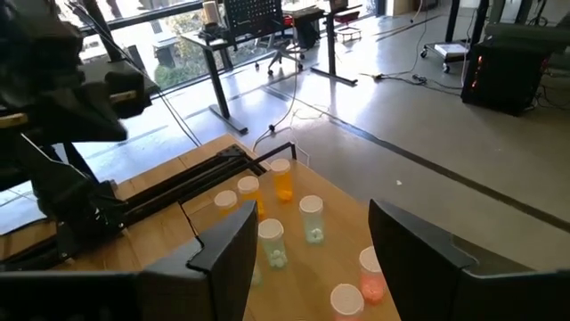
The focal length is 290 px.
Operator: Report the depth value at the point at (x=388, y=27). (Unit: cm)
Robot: Around 456.5 centimeters.
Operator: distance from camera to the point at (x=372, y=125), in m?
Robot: About 2.390 meters from the camera.
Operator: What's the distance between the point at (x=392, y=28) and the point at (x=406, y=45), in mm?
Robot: approx 827 millimeters
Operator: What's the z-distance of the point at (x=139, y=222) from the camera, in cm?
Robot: The point at (x=139, y=222) sits about 63.6 centimeters away.
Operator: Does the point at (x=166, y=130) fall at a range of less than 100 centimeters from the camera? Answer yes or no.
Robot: no
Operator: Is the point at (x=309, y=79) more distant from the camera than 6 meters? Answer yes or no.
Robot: no
